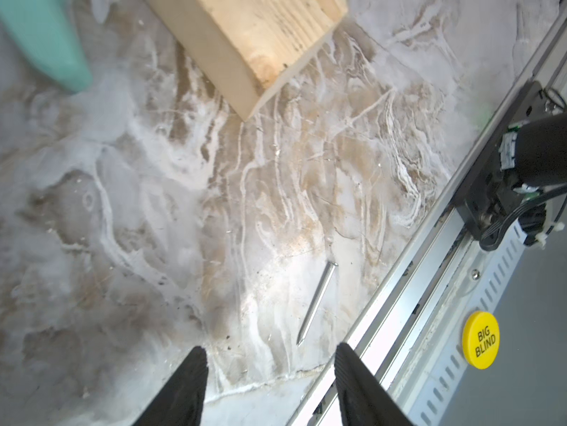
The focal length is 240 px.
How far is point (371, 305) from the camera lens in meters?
0.191

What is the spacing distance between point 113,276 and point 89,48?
11.3 cm

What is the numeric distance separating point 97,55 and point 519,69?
1.397 ft

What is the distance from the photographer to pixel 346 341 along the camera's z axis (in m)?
0.179

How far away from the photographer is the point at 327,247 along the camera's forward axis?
177mm

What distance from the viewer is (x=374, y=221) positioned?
197 millimetres

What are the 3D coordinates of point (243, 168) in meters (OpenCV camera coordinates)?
(-0.026, -0.027, 0.154)

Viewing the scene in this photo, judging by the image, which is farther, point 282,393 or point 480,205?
point 480,205

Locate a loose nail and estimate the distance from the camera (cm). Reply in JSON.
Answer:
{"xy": [316, 303], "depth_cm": 16.9}

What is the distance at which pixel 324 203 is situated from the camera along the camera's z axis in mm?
178

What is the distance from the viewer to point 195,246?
13.8 centimetres

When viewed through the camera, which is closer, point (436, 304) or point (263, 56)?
point (263, 56)

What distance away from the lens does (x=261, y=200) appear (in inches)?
6.20

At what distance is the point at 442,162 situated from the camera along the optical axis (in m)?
0.236

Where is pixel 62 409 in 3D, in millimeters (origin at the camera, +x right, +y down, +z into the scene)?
(-108, 90, 107)

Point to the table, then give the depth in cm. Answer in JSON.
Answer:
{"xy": [118, 222], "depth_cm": 12.3}

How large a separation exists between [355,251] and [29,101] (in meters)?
0.209

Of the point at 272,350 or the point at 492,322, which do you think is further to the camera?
the point at 492,322

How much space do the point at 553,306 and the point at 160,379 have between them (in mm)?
434
